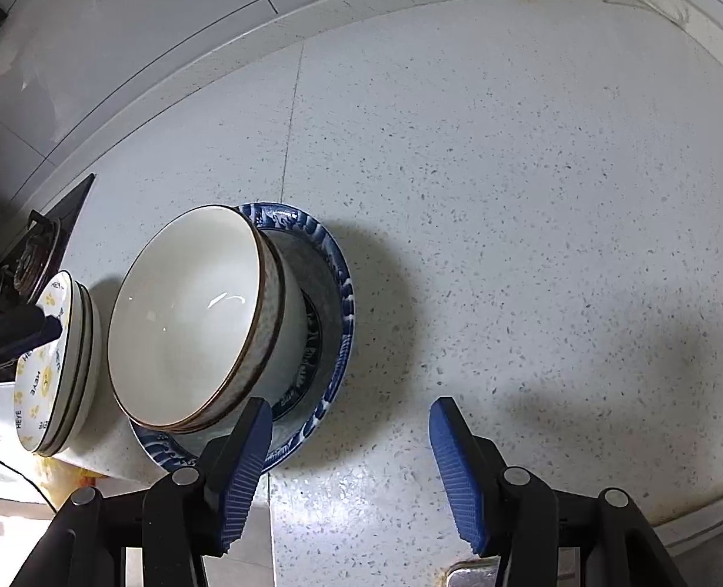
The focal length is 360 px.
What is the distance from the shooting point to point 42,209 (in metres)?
0.632

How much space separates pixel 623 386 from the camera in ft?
0.512

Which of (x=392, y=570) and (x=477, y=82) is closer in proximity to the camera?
(x=392, y=570)

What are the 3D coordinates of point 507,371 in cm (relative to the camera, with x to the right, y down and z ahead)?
(8.0, 4.2, 18.3)

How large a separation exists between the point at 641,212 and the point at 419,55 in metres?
0.273

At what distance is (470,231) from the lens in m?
0.224

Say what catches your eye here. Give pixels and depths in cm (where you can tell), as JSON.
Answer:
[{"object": "blue-patterned plate", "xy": [337, 294]}, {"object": "speckled countertop", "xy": [549, 212], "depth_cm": 21.1}]

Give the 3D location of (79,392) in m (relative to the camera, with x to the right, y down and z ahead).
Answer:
(-0.241, 0.081, 0.232)

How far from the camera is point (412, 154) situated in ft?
0.877

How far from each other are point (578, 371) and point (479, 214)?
0.117 m

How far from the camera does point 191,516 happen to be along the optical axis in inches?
2.47

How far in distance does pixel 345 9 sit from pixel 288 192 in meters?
0.332

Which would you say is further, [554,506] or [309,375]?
[309,375]

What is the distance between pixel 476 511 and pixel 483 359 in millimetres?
129

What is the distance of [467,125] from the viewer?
262 mm

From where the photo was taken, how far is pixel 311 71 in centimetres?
37.8

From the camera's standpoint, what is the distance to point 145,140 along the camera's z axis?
19.14 inches

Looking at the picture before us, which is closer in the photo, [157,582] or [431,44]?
[157,582]
